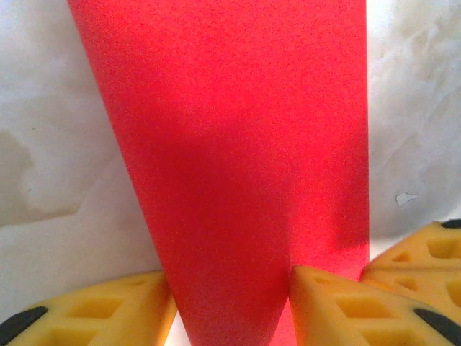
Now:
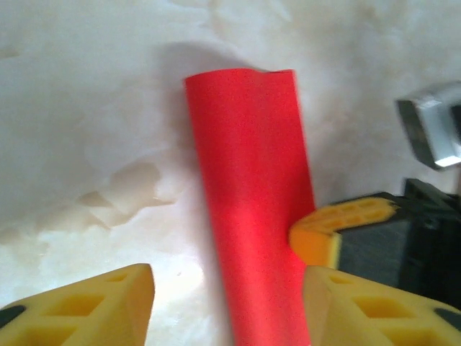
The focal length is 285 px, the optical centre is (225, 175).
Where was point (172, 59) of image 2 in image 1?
out of view
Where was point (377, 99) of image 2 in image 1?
out of view
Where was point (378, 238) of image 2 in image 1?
out of view
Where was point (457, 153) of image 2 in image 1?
out of view
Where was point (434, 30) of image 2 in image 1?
out of view
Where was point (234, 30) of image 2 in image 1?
out of view
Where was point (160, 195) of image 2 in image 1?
[40, 200]
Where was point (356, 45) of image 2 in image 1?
out of view
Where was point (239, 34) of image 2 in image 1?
out of view
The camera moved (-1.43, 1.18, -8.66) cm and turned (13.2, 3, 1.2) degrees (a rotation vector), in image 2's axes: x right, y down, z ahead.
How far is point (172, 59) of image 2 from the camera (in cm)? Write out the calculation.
Match in image 1: out of view, so can't triangulate
Estimated depth ≈ 14.7 cm
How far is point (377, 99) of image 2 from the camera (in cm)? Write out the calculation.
Match in image 1: out of view, so can't triangulate
Estimated depth ≈ 22.6 cm
